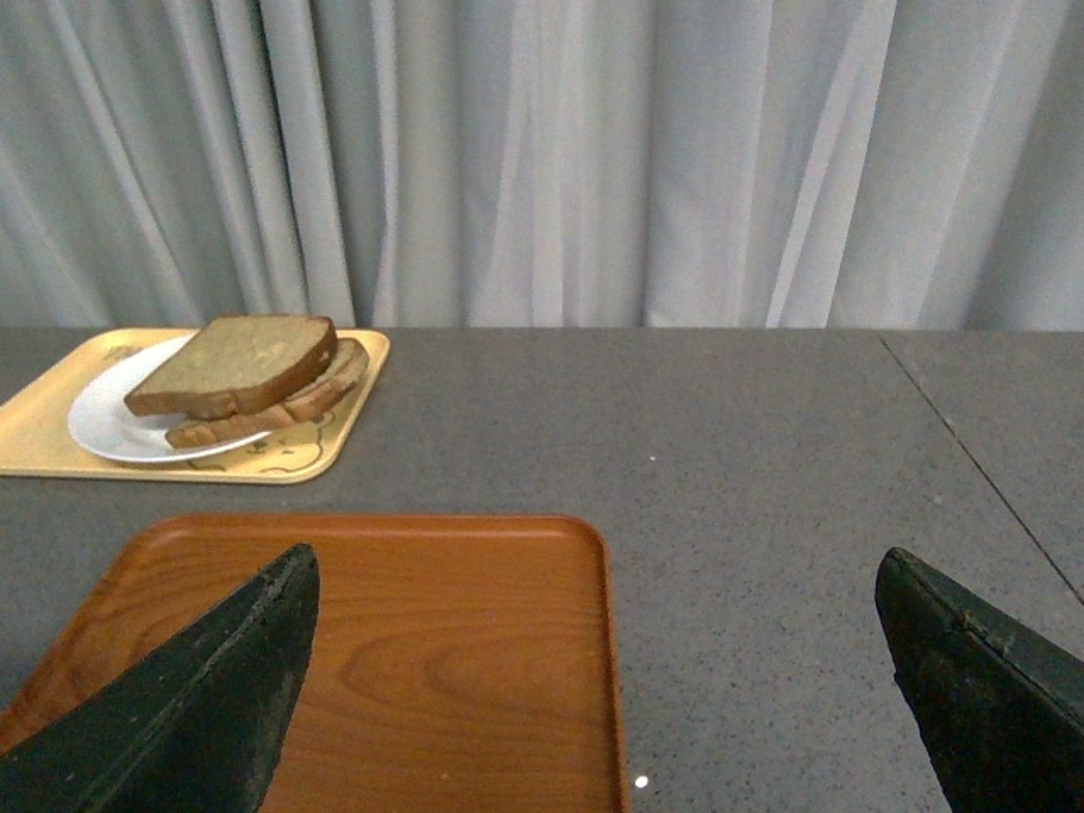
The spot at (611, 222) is 107 mm above the tabletop.
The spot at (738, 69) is 246 mm above the tabletop.
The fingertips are 243 mm off the tabletop.
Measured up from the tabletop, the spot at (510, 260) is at 79 mm.
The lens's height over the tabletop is 318 mm.
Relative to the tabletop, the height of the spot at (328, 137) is 191 mm.
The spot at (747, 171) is 168 mm above the tabletop.
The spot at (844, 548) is 0 mm above the tabletop.
